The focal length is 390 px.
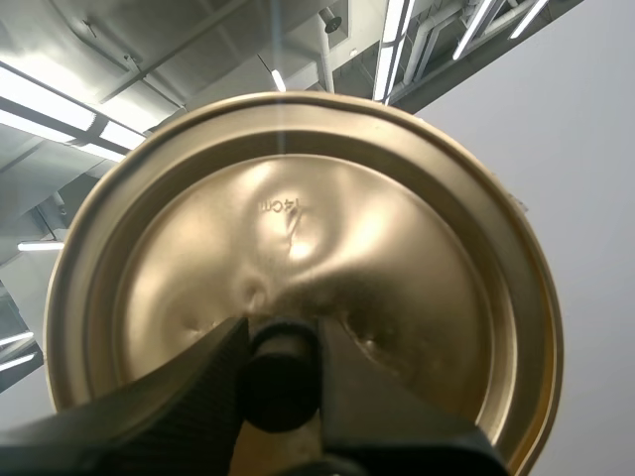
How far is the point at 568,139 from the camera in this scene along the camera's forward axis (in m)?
0.383

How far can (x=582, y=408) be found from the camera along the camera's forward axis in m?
0.367

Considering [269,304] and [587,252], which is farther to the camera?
[587,252]

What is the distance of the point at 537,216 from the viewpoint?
1.250 ft

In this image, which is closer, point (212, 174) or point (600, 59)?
point (212, 174)

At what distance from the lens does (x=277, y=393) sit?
4.26 inches

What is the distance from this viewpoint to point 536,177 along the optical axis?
0.384 metres

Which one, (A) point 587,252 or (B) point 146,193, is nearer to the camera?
(B) point 146,193

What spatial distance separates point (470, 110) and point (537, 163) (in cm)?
8.5

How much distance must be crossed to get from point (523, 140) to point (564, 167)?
4.7 cm

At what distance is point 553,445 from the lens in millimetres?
369

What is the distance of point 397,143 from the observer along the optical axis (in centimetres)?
13.1

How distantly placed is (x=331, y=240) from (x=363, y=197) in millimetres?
19

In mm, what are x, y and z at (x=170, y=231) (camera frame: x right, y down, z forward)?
(-54, 0, 137)

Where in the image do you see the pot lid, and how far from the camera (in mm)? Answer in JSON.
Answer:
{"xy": [337, 228], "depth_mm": 136}

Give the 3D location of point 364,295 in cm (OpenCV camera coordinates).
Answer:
(1.5, 2.2, 13.5)

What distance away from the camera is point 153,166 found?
131 millimetres

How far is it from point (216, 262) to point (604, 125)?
41.6 centimetres
